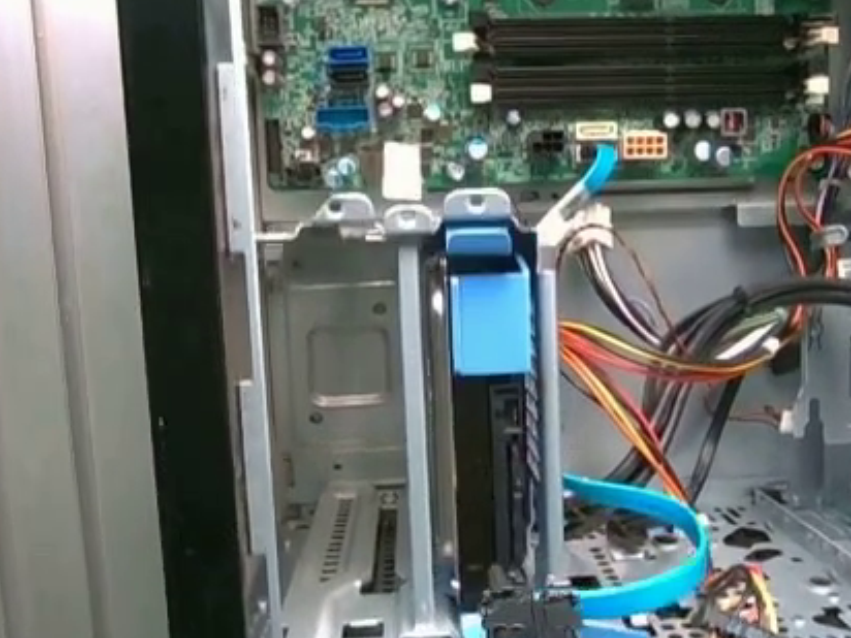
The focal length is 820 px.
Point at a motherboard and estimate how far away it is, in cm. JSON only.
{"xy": [490, 5], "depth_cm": 34.1}
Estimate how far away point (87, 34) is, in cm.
34.9
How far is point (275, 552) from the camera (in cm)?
20.8
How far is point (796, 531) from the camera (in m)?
0.33
